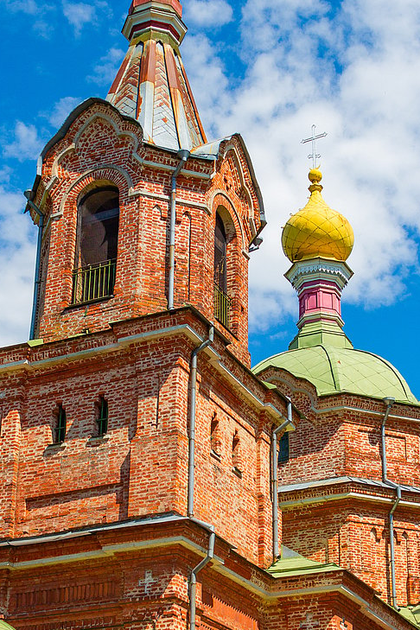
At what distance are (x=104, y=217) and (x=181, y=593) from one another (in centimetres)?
689

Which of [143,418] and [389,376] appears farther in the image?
[389,376]

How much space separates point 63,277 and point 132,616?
615 centimetres

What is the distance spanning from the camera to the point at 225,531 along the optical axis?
17.9 meters

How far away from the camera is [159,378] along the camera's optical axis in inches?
683

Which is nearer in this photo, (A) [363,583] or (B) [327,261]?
(A) [363,583]

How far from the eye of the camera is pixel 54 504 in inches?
693

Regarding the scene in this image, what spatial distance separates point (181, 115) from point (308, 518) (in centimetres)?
912

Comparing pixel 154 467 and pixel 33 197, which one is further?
pixel 33 197

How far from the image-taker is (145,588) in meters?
16.0

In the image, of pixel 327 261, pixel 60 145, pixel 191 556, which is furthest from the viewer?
pixel 327 261

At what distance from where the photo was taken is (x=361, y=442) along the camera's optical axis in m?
25.2

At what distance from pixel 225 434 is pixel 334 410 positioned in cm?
711

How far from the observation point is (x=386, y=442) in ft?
82.9

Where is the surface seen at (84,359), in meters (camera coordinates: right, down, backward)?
(-1.99, 0.70, -18.24)

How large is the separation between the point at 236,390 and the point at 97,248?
11.0ft

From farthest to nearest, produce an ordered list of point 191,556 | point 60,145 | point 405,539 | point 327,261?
point 327,261 > point 405,539 > point 60,145 > point 191,556

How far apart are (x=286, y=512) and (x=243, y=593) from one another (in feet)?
22.5

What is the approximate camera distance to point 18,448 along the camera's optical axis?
18407mm

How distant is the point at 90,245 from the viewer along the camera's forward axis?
64.8 feet

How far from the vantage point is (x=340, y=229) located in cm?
3057

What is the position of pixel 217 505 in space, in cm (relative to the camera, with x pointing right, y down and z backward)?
(11, 296, -1776)

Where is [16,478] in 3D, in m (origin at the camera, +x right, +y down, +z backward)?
(-3.06, 2.59, -18.15)
